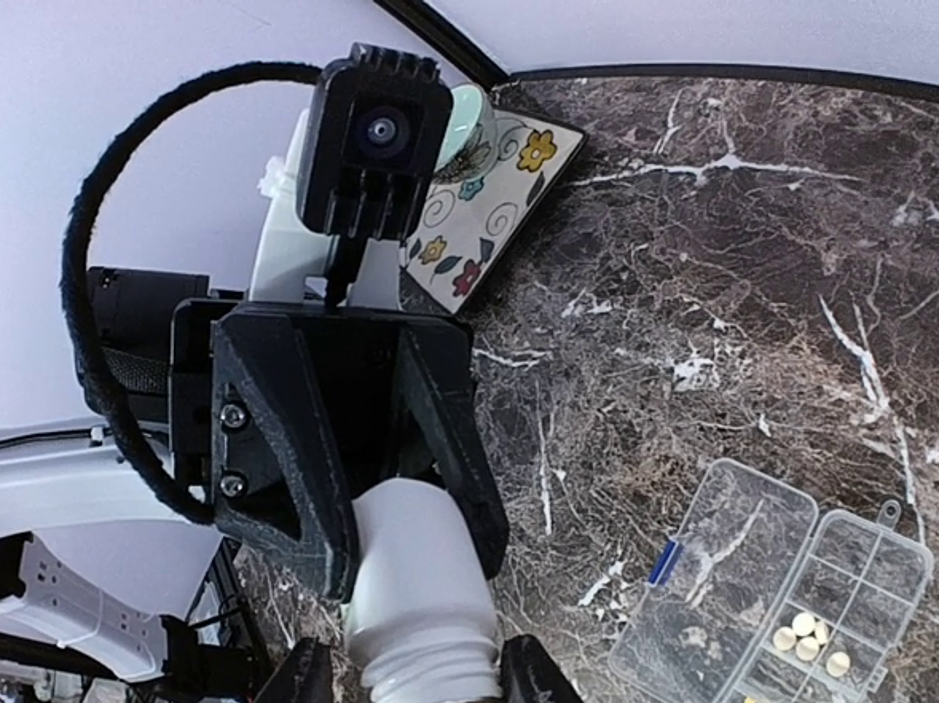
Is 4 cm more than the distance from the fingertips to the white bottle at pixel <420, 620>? Yes.
